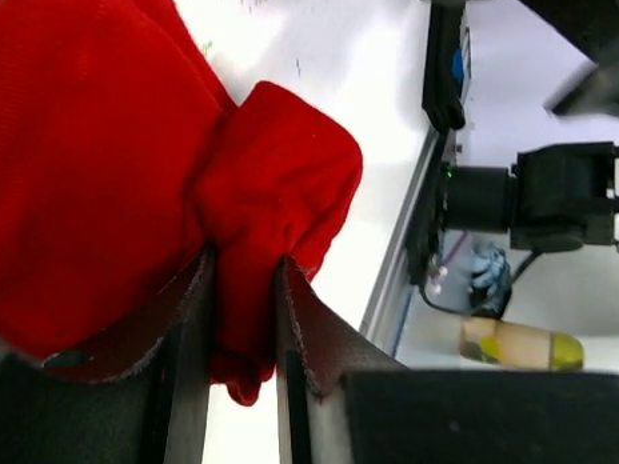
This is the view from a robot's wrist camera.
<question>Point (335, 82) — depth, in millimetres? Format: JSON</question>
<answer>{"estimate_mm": 254}</answer>
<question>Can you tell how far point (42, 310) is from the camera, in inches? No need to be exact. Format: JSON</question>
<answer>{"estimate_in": 4}</answer>
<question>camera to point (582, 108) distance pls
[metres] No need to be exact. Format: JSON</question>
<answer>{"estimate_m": 0.12}</answer>
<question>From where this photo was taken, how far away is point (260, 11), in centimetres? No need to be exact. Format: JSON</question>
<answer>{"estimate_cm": 18}</answer>
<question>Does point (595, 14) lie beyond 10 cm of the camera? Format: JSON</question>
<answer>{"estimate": true}</answer>
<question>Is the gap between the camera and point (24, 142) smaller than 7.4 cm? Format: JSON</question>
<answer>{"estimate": false}</answer>
